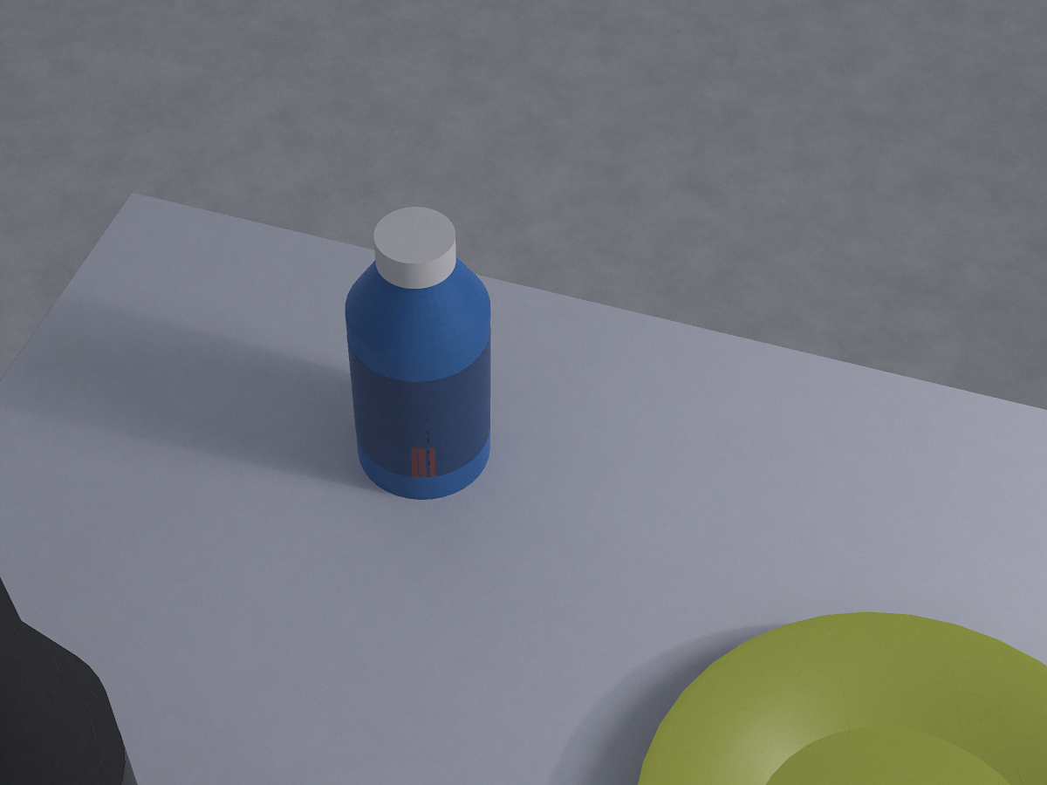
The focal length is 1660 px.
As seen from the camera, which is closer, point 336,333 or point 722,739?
point 722,739

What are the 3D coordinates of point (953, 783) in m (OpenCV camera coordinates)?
(0.155, 0.141, 0.601)

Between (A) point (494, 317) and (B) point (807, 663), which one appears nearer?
(B) point (807, 663)

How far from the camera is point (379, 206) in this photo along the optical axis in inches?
86.06

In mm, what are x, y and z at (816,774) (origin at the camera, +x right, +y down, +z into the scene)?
(106, 138, 602)

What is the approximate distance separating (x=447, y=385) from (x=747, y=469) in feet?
0.470

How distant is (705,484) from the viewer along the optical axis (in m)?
0.693

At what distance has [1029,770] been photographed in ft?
1.972

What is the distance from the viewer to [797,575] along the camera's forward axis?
0.664 meters

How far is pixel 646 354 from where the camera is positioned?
0.740 meters

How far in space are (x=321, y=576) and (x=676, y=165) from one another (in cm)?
165.9

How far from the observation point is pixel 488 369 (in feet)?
2.152

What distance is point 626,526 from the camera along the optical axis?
678 millimetres

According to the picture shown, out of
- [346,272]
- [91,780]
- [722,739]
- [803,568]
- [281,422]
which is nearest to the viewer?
[91,780]

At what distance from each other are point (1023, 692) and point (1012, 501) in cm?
10.2

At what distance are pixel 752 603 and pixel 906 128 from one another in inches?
69.58

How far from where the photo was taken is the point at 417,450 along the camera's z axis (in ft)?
2.168
